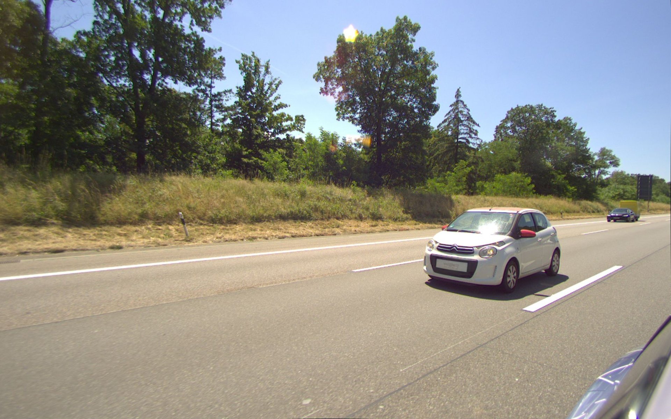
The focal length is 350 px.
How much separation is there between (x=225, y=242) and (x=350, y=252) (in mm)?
5508

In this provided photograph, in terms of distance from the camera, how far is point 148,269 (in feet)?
26.2

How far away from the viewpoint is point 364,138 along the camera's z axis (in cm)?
3479

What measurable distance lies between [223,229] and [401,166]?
22.9 meters

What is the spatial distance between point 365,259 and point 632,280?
5.61 meters

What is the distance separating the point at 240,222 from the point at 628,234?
19.7m

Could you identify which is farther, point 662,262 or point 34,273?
point 662,262

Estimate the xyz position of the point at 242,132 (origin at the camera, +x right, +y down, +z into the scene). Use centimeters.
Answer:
(-760, -603, 2979)

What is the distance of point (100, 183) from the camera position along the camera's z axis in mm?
14267

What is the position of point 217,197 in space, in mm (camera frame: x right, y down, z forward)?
(-5454, -358, 16697)

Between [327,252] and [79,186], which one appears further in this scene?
[79,186]

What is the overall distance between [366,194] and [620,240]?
1414 cm

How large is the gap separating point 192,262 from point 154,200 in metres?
7.21

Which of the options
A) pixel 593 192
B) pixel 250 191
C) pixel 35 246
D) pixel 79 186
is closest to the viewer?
pixel 35 246

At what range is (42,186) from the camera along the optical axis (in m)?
13.1

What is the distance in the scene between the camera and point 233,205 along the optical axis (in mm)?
16638

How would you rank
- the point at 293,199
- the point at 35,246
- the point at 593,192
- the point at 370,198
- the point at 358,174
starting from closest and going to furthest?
the point at 35,246 → the point at 293,199 → the point at 370,198 → the point at 358,174 → the point at 593,192

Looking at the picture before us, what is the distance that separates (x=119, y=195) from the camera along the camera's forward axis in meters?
14.2

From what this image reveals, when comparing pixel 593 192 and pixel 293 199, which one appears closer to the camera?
pixel 293 199

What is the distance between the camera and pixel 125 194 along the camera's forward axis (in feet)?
47.2

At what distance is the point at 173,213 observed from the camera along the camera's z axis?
14811 millimetres

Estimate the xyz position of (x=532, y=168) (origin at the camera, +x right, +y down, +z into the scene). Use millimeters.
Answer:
(35553, -6221, 61313)

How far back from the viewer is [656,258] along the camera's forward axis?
31.9ft
